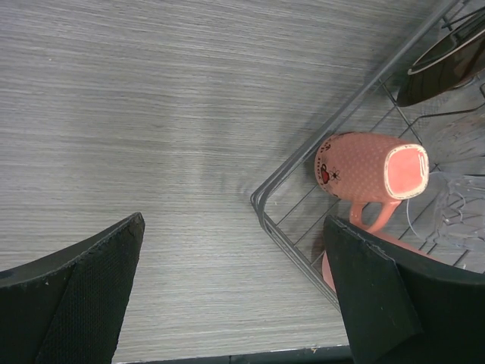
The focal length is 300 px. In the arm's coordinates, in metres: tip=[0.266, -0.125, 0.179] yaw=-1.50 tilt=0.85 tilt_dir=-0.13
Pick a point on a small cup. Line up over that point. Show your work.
Small cup: at (364, 168)
Spot straight below the gripper: (202, 194)
Error right in the image ≈ 0.123 m
Error up in the image ≈ 0.025 m
Image right, in the arm's axes = (cos(yaw), sin(yaw)) = (cos(-1.50), sin(-1.50)) = (0.071, -0.997)
Image up, in the arm's axes = (-sin(yaw), cos(yaw)) = (0.997, 0.071)
Move = error right × image right + error up × image up = 0.123 × (0.071, -0.997) + 0.025 × (0.997, 0.071) = (0.034, -0.121) m
Target = tip + move = (0.266, -0.125) + (0.034, -0.121) = (0.300, -0.246) m
Distance to move = √(0.034² + (-0.121)²) = 0.126 m
Already lined up (within 0.02 m)? 0.126 ≥ 0.02, so no
